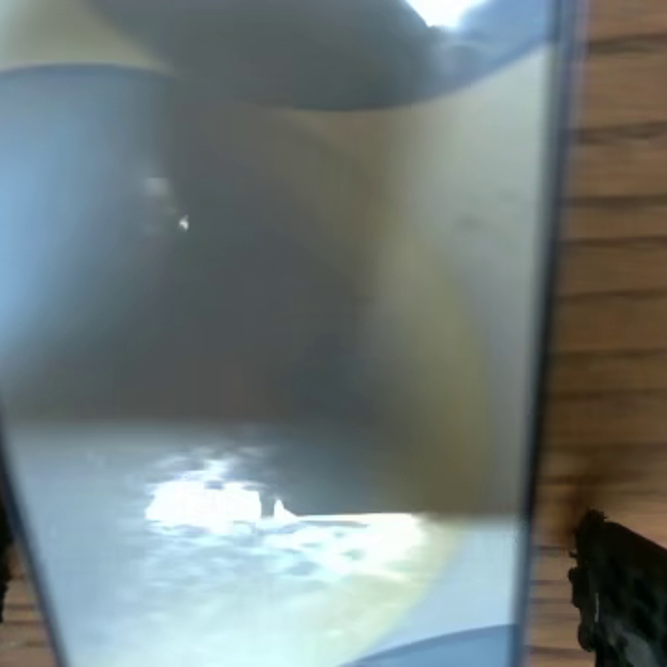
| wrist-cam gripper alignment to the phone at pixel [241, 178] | left 0.5 cm, up 5.7 cm |
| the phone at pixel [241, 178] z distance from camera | 7.3 cm |
